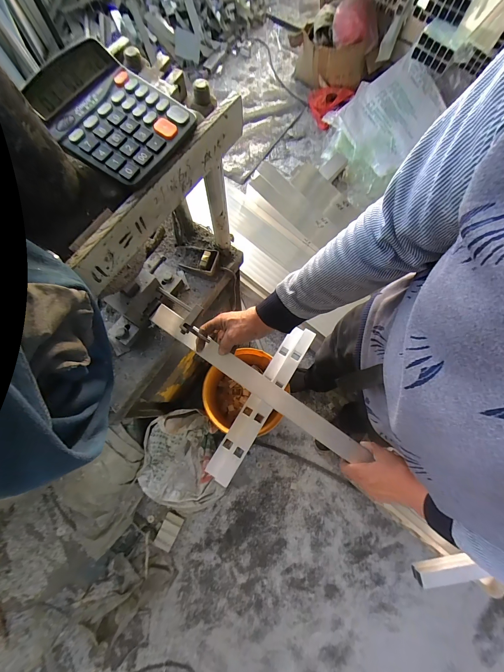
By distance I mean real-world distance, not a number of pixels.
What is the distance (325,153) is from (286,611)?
2174 mm

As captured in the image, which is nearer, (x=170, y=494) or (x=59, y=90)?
(x=59, y=90)

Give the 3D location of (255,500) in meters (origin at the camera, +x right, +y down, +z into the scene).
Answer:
(0.016, 0.682, 1.135)

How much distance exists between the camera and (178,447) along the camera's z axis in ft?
3.175

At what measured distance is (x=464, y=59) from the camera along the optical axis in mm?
1029

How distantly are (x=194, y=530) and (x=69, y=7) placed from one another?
2777mm

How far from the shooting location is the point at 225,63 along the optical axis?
171.8cm

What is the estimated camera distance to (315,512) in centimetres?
112.2

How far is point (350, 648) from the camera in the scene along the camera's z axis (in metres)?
1.004

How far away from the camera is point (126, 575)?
3.314 ft

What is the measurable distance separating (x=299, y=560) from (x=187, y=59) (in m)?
2.719

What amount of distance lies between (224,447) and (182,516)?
20.20 inches

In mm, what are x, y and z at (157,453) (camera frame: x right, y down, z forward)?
(-336, 414, 964)

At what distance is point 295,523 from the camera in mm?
1111

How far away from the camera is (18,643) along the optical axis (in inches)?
37.98

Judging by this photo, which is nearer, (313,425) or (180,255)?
(313,425)

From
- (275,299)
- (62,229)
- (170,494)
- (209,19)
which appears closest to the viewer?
(62,229)

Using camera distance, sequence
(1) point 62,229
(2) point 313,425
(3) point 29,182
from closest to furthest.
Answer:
(3) point 29,182, (1) point 62,229, (2) point 313,425

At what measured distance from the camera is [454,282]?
20.2cm

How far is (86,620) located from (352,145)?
248.5 cm

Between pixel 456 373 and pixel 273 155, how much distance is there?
1.702 meters

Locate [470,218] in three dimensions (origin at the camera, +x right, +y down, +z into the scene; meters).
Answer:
(0.143, -0.077, 0.179)

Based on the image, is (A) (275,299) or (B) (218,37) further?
(B) (218,37)
